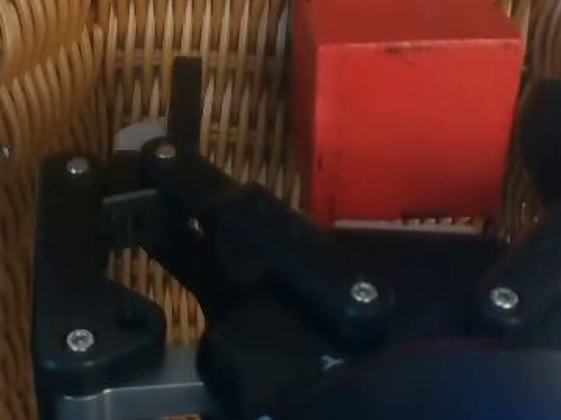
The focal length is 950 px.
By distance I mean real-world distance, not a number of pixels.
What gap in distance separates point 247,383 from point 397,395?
0.94 inches

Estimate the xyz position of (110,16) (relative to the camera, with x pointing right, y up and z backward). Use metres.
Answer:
(-0.048, 0.055, -0.270)

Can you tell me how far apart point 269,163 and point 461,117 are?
0.253ft

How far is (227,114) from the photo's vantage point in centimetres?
28.6

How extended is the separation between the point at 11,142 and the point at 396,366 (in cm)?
15.4

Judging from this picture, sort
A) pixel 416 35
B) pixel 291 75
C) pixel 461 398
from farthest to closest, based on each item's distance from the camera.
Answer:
1. pixel 291 75
2. pixel 416 35
3. pixel 461 398

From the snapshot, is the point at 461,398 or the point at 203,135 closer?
the point at 461,398

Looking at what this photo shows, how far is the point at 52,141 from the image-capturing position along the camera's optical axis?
0.264 metres

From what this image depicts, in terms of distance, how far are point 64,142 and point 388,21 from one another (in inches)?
3.92

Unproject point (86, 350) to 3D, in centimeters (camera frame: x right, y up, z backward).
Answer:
(-2.9, -2.1, -14.1)

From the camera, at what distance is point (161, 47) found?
276 mm

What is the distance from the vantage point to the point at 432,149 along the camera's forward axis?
9.41 inches

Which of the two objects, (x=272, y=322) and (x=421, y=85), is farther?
(x=421, y=85)

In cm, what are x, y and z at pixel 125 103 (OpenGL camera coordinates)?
(-4.6, 3.2, -28.4)

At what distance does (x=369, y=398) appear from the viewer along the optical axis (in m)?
0.117

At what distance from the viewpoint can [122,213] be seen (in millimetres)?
175

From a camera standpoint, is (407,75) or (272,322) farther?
(407,75)

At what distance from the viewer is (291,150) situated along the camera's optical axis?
0.948ft

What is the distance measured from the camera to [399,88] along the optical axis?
0.229m

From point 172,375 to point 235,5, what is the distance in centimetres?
14.9

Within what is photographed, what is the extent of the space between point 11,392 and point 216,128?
0.101 metres

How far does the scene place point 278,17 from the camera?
0.273 metres

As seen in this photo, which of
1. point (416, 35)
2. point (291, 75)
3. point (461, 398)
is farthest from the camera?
point (291, 75)
